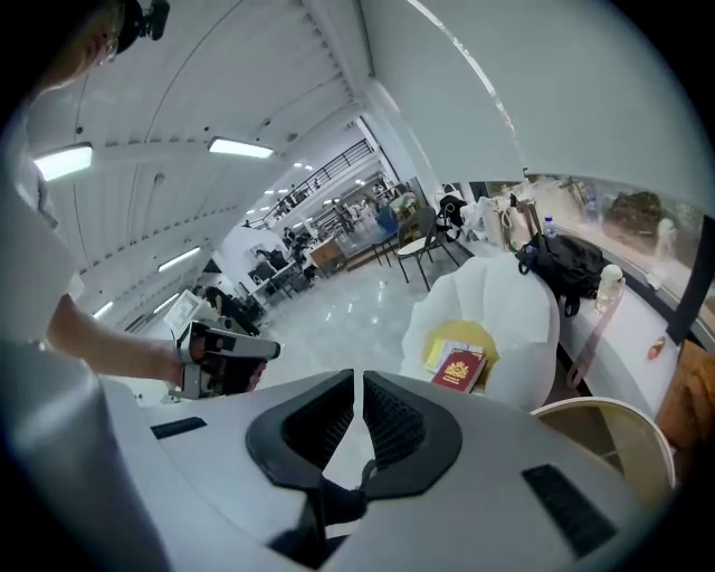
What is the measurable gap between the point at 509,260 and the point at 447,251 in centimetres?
114.5

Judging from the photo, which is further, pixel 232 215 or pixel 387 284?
pixel 232 215

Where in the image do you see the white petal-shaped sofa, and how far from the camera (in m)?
(514, 302), 0.482 m

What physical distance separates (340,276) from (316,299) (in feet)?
2.483

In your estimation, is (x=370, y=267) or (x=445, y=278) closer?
(x=445, y=278)

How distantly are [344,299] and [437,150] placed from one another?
7.529ft

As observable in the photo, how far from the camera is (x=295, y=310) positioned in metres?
3.488

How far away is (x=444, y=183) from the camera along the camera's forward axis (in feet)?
6.057

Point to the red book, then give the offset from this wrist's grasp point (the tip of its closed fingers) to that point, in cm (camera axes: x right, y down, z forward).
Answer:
(461, 366), offset (43.1, 26.3, 49.6)

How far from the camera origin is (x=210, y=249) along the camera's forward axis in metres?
4.229

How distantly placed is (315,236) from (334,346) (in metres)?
3.250

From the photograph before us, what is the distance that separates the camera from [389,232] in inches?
100.50

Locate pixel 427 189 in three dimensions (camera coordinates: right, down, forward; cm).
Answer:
(99.9, -149.4, 217.7)

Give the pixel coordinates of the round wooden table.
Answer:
[626, 412]

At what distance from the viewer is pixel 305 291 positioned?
167.97 inches

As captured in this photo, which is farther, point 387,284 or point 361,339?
point 387,284

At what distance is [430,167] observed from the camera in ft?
6.365

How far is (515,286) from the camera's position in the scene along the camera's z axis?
19.28 inches

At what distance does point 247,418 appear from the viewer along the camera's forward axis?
5.0 centimetres

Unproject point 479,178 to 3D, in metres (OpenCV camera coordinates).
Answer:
(0.933, -0.873, 1.003)
